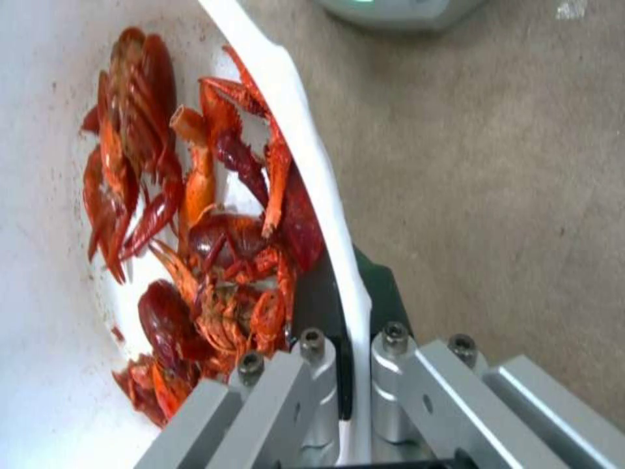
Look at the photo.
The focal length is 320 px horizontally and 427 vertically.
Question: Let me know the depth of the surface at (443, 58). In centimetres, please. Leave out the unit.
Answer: 65.4

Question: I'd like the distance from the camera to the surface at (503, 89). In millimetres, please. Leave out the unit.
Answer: 603

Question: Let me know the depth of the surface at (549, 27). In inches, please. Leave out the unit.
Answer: 22.3

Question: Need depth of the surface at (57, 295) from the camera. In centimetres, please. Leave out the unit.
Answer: 18.9

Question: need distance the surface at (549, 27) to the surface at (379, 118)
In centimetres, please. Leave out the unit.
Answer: 32.6

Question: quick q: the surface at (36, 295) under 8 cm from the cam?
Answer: no

